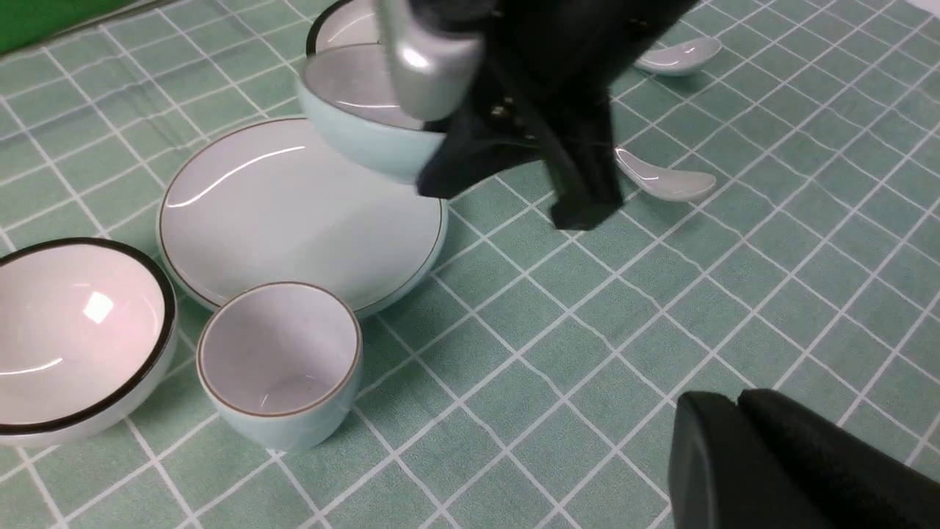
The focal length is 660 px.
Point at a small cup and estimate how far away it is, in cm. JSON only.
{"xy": [279, 361], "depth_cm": 36.4}
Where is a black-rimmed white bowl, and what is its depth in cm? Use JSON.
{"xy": [74, 339], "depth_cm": 35.5}
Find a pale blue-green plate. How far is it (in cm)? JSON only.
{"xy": [279, 213], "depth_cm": 44.3}
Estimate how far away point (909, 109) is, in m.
0.592
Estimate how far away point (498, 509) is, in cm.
34.5
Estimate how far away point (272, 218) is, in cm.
44.0
